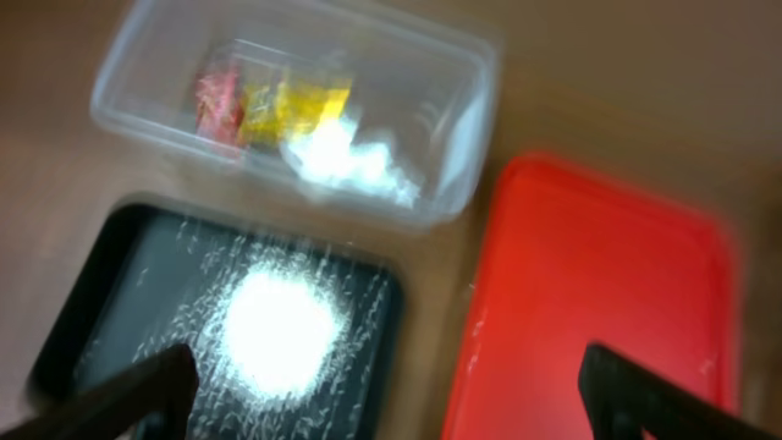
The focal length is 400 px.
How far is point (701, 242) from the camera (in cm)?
47.6
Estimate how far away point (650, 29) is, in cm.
56.9
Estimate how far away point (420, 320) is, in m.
0.394
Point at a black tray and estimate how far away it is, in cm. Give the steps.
Location: (169, 267)
Edge pixels: (69, 299), (388, 369)
Apparent size = sqrt((388 - 69)^2 + (369 - 299)^2) = 327 px
Actual size ≈ 27.2 cm
Depth = focal length * actual size / apparent size = 400 * 27.2 / 327 = 33.3 cm
